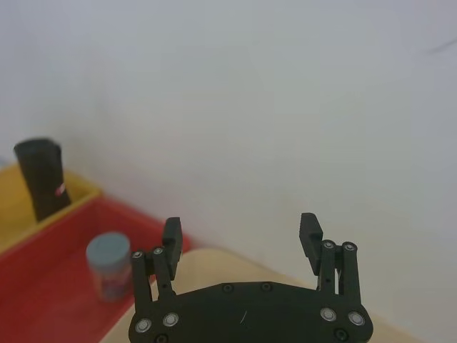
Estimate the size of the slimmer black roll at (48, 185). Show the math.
Real size ≈ 10.6 cm
Opposite edges: (34, 139), (57, 211)
Size in pixels = √((57 − 34)² + (211 − 139)²) = 76 px
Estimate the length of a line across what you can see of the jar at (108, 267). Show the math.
Real size ≈ 8.7 cm
Opposite edges: (107, 233), (110, 301)
Size in pixels = √((110 − 107)² + (301 − 233)²) = 68 px
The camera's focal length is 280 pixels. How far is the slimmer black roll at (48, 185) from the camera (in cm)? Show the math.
Distance = focal length × real size / size in pixels = 280 × 10.6 / 76 = 39.1 cm
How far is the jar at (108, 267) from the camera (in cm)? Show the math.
Distance = focal length × real size / size in pixels = 280 × 8.7 / 68 = 35.8 cm
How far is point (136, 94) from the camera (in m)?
0.345
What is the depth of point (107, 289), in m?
0.341
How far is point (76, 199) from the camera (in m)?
0.447
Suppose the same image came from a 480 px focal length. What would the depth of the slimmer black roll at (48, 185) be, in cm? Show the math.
Distance = focal length × real size / size in pixels = 480 × 10.6 / 76 = 66.9 cm
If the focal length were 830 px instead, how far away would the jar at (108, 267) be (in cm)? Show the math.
Distance = focal length × real size / size in pixels = 830 × 8.7 / 68 = 106.2 cm
